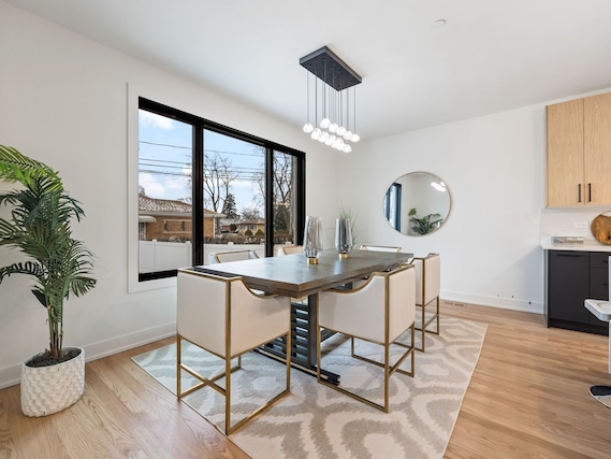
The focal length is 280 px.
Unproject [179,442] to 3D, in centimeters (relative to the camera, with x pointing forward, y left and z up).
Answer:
(143, 64, -108)

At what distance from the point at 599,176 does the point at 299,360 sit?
12.3 ft

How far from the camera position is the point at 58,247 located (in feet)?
5.57

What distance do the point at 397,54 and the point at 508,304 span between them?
135 inches

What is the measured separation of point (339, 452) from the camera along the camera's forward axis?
1.37 m

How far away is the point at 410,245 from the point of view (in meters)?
4.66

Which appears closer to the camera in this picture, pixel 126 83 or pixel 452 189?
pixel 126 83

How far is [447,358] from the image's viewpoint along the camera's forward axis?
2355 mm

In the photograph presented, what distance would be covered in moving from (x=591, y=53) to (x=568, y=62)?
159 millimetres

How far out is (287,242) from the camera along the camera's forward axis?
4546 millimetres

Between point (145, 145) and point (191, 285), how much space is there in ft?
5.90

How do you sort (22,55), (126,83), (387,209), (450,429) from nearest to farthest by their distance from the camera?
(450,429)
(22,55)
(126,83)
(387,209)

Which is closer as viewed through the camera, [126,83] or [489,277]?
[126,83]

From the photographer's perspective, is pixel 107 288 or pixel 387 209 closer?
pixel 107 288

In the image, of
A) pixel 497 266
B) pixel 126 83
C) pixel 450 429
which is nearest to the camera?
pixel 450 429

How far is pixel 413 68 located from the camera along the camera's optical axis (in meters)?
2.77

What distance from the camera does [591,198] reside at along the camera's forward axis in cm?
320

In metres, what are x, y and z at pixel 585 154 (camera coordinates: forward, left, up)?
(3.23, -3.13, 0.84)

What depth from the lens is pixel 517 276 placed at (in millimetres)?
3789

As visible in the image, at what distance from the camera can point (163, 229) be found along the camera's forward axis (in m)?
2.88

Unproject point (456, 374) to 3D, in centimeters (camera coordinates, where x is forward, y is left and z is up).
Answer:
(210, -111, -106)

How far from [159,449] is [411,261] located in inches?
87.6

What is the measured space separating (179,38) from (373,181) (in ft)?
11.8
